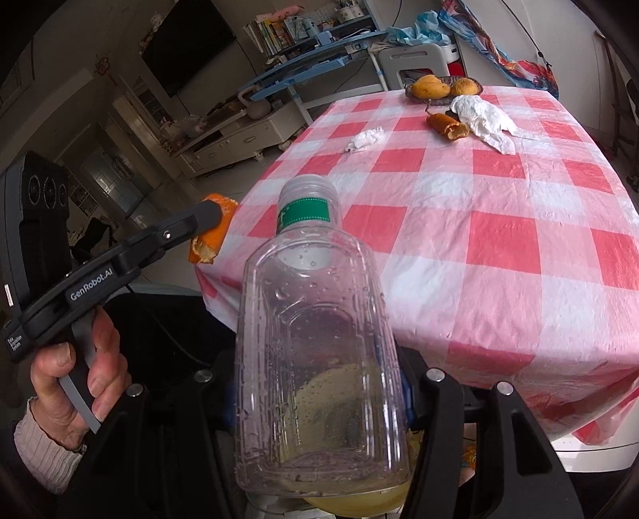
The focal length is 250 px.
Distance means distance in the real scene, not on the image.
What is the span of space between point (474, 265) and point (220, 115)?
2025mm

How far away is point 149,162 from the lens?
10.925 ft

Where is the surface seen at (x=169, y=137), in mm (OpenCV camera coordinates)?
(-1632, -1428, 2025)

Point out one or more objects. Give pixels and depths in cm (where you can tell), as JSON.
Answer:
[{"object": "empty clear plastic bottle", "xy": [320, 319]}, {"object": "peel", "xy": [210, 236], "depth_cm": 14.7}]

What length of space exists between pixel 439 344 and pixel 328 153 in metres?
0.291

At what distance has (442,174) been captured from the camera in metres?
0.202

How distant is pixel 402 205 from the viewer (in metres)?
0.200

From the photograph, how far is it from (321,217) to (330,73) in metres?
1.616

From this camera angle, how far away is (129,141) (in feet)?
9.689

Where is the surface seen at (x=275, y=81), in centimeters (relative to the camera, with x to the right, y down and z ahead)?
(-22.2, -94.1, 96.1)

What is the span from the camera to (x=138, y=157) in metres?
3.233

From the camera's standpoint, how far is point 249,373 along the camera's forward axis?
69 millimetres

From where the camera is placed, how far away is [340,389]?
6.2cm

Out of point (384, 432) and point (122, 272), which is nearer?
point (384, 432)

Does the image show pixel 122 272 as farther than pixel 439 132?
No

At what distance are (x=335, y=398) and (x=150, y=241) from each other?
11.1 centimetres

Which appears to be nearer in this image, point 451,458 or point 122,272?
point 451,458

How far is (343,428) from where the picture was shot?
0.056m
